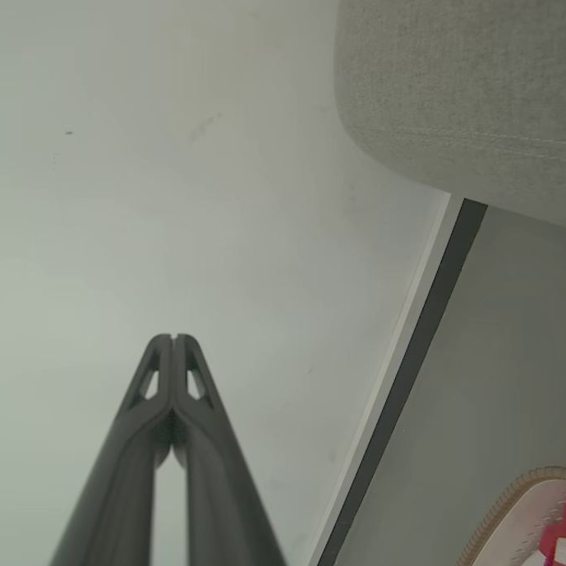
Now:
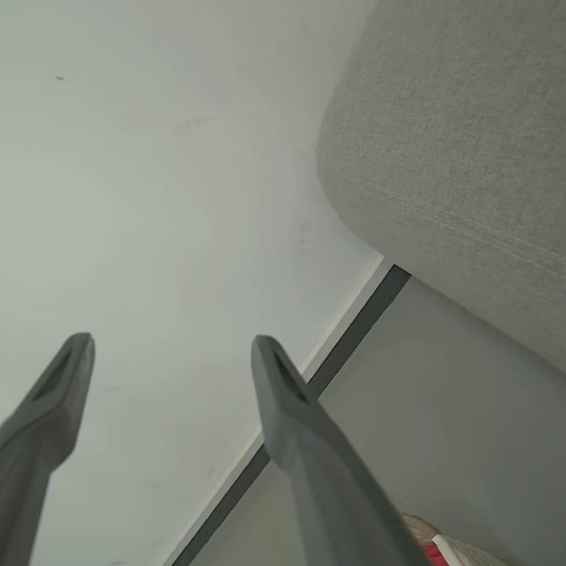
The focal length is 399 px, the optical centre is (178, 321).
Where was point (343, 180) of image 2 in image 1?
[373, 131]
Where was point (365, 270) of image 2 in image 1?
[436, 212]
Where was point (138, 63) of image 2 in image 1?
[134, 91]
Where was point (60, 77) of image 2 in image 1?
[69, 133]
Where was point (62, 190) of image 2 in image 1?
[104, 233]
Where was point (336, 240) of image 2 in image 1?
[392, 187]
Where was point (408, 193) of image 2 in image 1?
[447, 126]
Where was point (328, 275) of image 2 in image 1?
[395, 226]
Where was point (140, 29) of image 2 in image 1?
[126, 59]
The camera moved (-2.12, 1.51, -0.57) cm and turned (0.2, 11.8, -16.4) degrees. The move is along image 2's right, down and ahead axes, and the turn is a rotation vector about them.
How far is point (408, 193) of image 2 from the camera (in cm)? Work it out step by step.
In image 1: (447, 126)
Lens distortion: too large to triangulate
Estimated depth ≈ 26.9 cm
